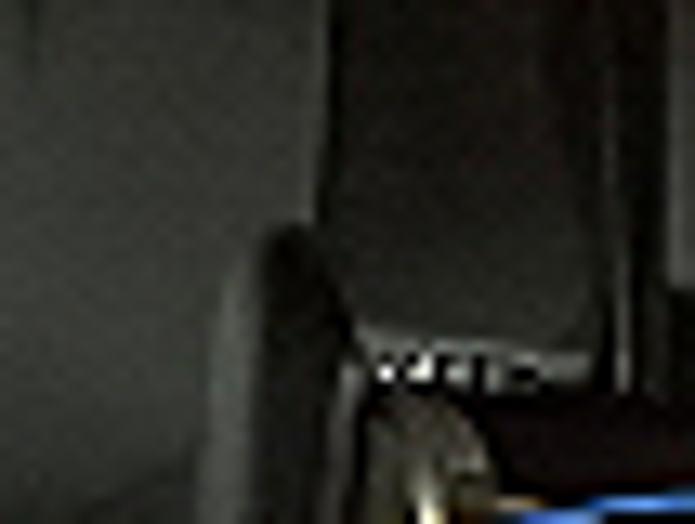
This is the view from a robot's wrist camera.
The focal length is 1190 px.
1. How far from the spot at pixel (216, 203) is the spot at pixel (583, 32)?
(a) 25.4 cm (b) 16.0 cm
a
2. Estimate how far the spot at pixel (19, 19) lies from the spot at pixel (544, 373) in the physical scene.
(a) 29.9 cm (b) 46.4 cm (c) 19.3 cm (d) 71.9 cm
a
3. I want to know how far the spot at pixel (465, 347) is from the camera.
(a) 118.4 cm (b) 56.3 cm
b
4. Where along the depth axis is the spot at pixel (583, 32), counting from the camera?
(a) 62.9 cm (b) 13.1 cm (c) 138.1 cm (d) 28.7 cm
a
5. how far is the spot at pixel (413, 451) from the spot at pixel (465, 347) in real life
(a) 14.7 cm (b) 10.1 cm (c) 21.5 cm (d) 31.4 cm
a
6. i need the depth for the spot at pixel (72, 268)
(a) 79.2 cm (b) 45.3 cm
b
